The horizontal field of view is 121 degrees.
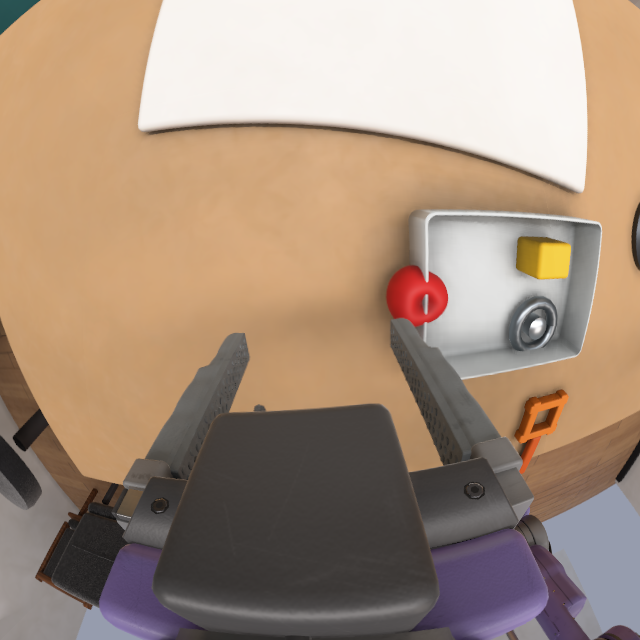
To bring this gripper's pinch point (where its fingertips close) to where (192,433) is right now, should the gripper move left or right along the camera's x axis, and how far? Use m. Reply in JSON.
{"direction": "left", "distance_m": 0.041}

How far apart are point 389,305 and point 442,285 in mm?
50

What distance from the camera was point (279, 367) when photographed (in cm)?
32.2

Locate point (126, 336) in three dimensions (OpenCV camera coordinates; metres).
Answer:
(-0.229, 0.020, 0.307)

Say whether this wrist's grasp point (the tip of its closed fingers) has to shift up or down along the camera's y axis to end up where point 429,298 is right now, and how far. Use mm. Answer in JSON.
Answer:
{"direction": "up", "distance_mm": 29}

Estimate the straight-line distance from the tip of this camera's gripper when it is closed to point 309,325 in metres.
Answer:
0.136

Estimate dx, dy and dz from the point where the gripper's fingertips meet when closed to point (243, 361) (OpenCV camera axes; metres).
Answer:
(-0.040, 0.011, -0.011)

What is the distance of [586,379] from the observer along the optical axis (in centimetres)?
34.5

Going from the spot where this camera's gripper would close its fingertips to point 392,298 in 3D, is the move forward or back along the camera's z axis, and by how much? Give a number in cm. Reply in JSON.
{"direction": "forward", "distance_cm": 8.3}

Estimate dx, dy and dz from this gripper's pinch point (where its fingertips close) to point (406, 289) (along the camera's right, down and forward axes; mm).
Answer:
(71, -36, 69)

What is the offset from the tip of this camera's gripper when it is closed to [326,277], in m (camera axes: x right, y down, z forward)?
(0.007, -0.051, 0.116)

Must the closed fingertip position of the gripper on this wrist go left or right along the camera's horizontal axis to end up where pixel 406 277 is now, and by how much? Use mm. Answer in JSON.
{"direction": "right", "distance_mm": 72}

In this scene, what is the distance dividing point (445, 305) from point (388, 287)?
0.053 metres

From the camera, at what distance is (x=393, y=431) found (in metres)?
0.043

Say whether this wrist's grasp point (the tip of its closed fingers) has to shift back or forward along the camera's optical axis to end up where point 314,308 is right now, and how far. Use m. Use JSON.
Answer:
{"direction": "forward", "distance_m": 0.128}

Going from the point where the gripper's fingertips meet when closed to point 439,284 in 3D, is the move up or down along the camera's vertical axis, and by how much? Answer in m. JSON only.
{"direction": "up", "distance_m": 0.041}

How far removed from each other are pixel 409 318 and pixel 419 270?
0.041 m

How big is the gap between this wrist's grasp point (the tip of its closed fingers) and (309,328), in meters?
0.137

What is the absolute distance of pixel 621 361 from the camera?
13.23 inches

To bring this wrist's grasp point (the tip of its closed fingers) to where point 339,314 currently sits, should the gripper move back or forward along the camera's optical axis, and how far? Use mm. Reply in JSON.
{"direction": "forward", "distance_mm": 131}
